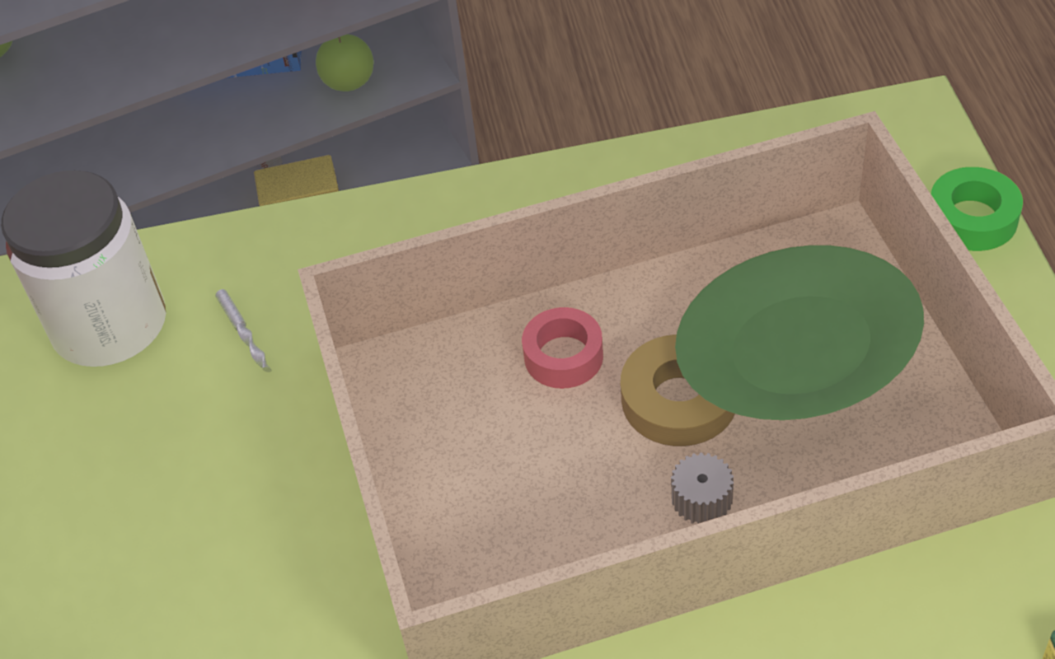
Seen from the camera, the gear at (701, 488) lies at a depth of 0.899 meters.
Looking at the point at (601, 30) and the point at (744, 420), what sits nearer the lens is the point at (744, 420).
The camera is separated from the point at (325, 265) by 0.962 meters.
